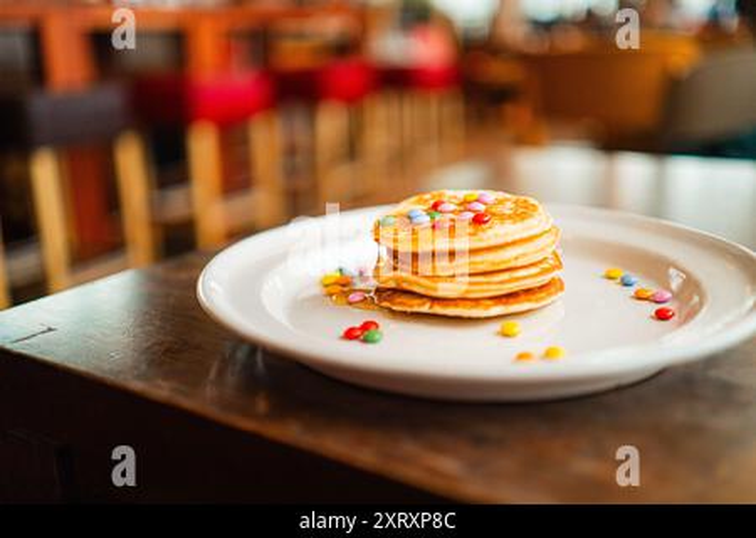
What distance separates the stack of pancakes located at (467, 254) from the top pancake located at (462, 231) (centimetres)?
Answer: I get 1.4 centimetres.
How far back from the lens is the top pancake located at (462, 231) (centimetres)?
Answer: 63.6 centimetres from the camera.
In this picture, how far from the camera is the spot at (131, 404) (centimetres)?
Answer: Maybe 60.3 centimetres.
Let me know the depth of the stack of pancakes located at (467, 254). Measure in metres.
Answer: The camera is 0.631 metres from the stack of pancakes located at (467, 254).
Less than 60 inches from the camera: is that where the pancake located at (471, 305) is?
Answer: yes
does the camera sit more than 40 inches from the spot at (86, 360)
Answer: no
